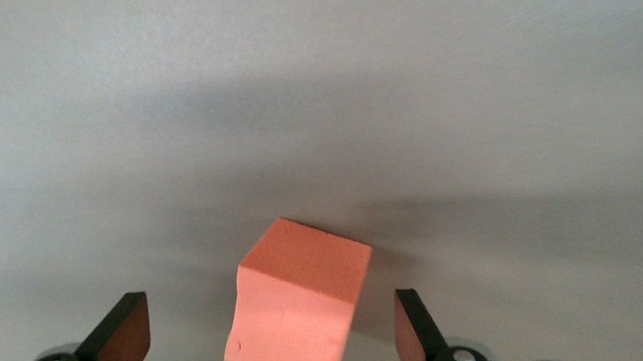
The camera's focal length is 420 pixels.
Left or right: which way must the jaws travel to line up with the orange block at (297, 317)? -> Looks like right.
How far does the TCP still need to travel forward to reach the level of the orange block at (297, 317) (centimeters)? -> 3.4 centimeters or so.
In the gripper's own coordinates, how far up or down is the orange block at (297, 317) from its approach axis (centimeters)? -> You'd move 2.7 centimeters down.
